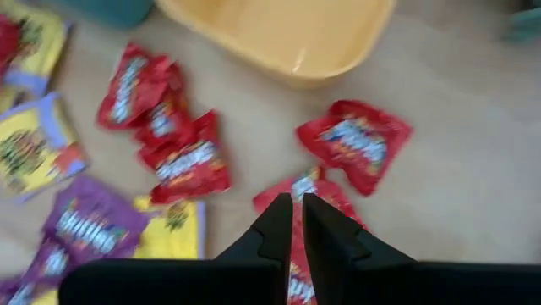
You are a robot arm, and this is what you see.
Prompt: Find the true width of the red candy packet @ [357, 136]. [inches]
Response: The red candy packet @ [357, 136]: about 2.5in.

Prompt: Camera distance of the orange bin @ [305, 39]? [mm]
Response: Approximately 230mm.

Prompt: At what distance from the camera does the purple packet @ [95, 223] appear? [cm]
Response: Depth: 23.6cm.

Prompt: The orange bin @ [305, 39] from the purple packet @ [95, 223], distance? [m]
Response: It comes to 0.240m.

